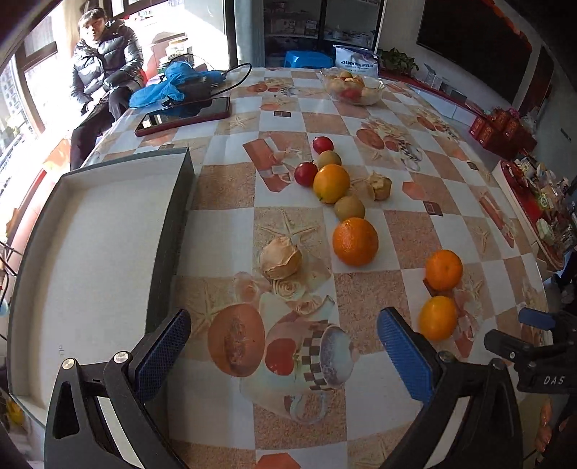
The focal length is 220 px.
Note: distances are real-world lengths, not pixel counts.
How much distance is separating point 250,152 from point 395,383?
0.269 metres

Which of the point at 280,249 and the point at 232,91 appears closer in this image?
the point at 280,249

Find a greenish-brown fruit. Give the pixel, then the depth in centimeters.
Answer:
(349, 207), 17.9 centimeters

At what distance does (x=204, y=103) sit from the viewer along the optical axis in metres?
0.302

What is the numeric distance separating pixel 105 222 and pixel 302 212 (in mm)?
210

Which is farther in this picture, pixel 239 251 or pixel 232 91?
pixel 232 91

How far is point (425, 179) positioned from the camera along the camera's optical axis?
23.9 cm

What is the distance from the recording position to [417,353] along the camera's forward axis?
2.61 inches

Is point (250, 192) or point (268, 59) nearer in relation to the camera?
point (250, 192)

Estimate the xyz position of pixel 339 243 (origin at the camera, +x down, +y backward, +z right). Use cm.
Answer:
(-0.2, -15.9, 4.1)

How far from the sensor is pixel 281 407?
0.392 feet

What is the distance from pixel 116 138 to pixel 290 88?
0.338 m

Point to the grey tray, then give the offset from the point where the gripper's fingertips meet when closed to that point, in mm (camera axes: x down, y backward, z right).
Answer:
[108,231], offset (-51, -47, -181)

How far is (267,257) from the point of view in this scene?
0.517 feet

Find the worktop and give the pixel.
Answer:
(231, 224)

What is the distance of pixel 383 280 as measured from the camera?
169 mm

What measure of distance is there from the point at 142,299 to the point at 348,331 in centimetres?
16.1

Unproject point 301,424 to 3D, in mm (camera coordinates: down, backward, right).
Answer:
(119, -113, 12)

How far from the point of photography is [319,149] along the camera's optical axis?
0.232 meters

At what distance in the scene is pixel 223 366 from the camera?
13.3 centimetres
